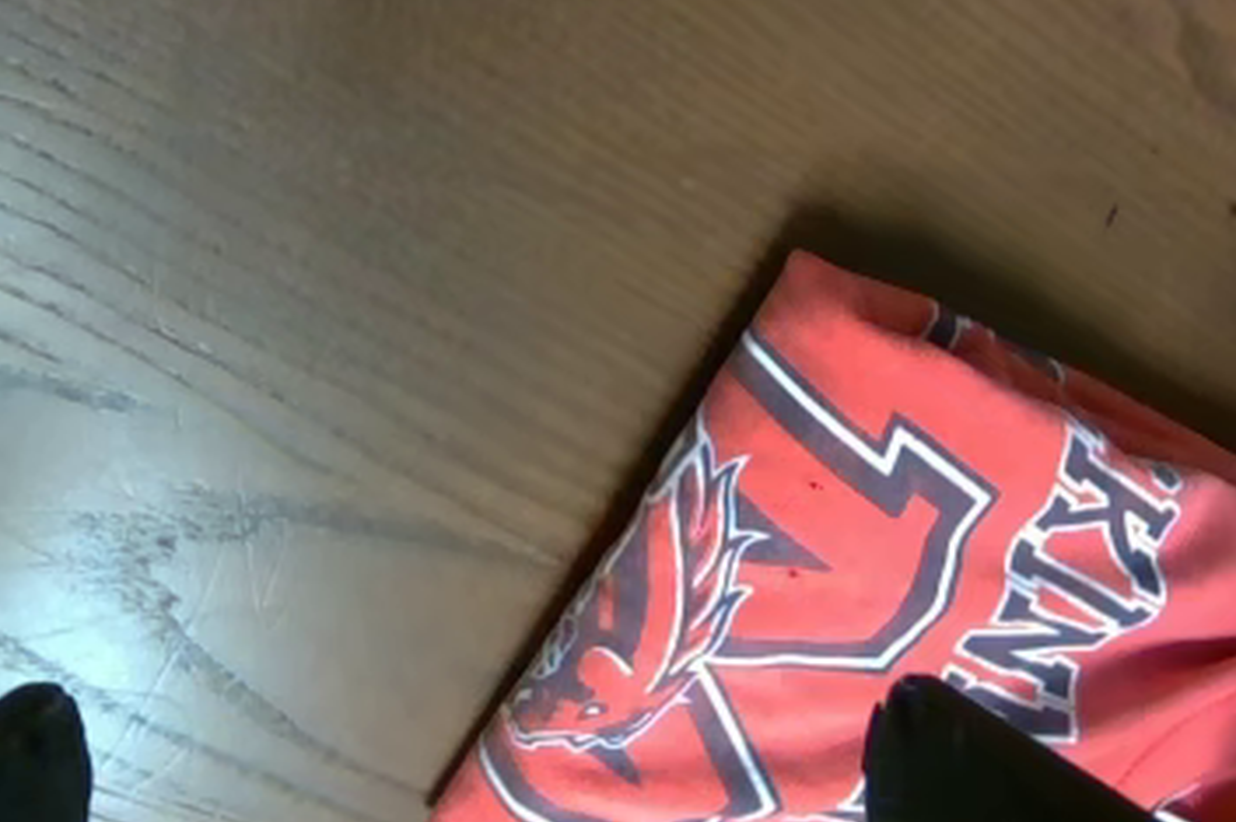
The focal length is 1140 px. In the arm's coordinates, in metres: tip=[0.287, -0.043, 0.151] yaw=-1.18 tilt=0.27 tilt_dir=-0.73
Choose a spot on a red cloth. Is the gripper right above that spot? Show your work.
Red cloth: at (929, 512)
Spot straight below the gripper: (295, 248)
Offset right in the image ≈ 0.137 m
Offset up in the image ≈ -0.058 m
Image right, in the arm's axes = (cos(yaw), sin(yaw)) = (cos(-1.18), sin(-1.18)) = (0.381, -0.925)
Image up, in the arm's axes = (-sin(yaw), cos(yaw)) = (0.925, 0.381)
Move = offset right × image right + offset up × image up = 0.137 × (0.381, -0.925) + (-0.058) × (0.925, 0.381) = (-0.001, -0.149) m
Target = tip + move = (0.287, -0.043) + (-0.001, -0.149) = (0.286, -0.192) m
Length of the move = √((-0.001)² + (-0.149)²) = 0.149 m
Lined up (within 0.02 m)? 0.149 ≥ 0.02, so no
